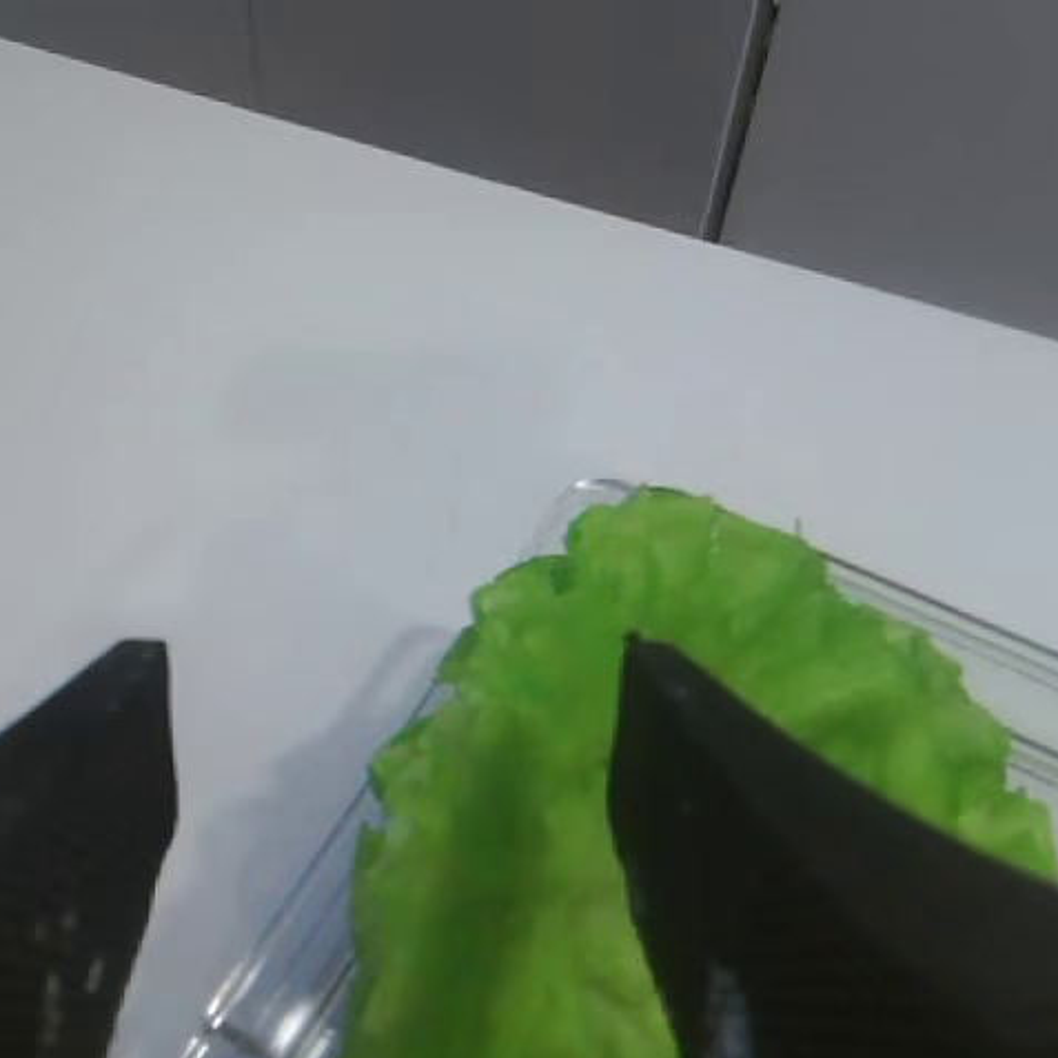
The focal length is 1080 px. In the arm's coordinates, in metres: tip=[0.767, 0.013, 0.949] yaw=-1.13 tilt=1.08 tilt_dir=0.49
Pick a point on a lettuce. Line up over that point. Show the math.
Lettuce: pixel (495, 941)
Where the gripper would land: (401, 777)
Offset right in the picture ≈ 0.011 m
Offset up in the picture ≈ -0.013 m
Picture right, in the arm's axes = (cos(yaw), sin(yaw)) = (cos(-1.13), sin(-1.13)) = (0.427, -0.904)
Picture up, in the arm's axes = (-sin(yaw), cos(yaw)) = (0.904, 0.427)
Move = offset right · picture right + offset up · picture up = 0.011 · (0.427, -0.904) + (-0.013) · (0.904, 0.427) = (-0.007, -0.015) m
New position = tip + move = (0.767, 0.013) + (-0.007, -0.015) = (0.760, -0.002) m
Length of the move = √((-0.007)² + (-0.015)²) = 0.017 m
Lined up before moving (within 0.02 m)? 0.017 < 0.02, so yes
